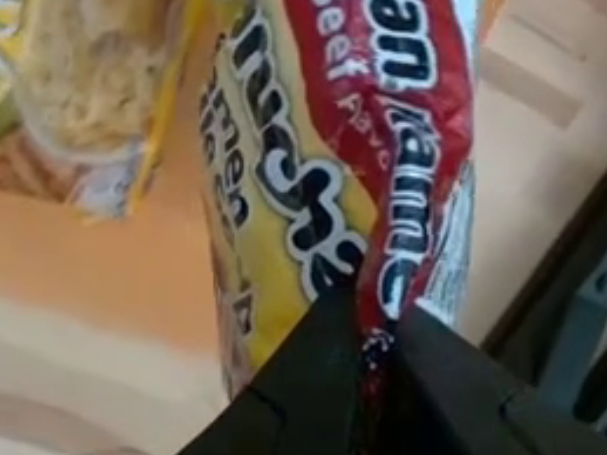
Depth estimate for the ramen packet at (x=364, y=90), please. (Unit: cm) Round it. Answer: 11
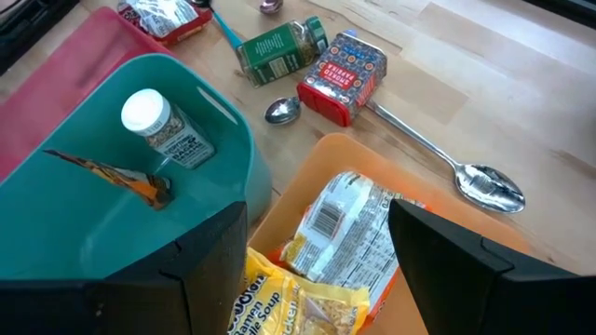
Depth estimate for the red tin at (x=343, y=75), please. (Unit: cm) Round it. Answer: 32
